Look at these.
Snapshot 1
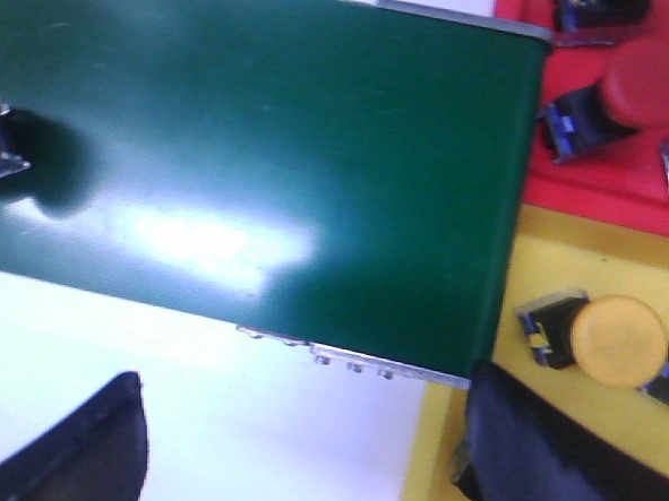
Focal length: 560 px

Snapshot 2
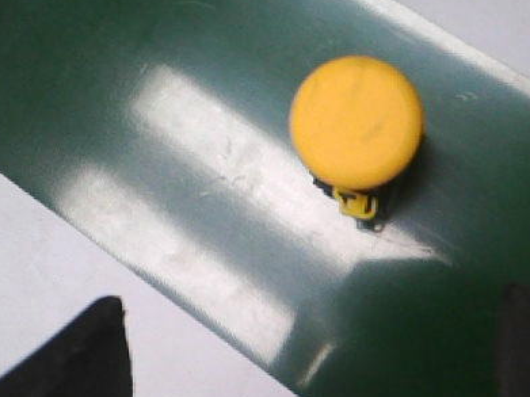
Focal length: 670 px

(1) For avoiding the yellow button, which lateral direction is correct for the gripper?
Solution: Left
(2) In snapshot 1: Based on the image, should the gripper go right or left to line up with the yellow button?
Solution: Right
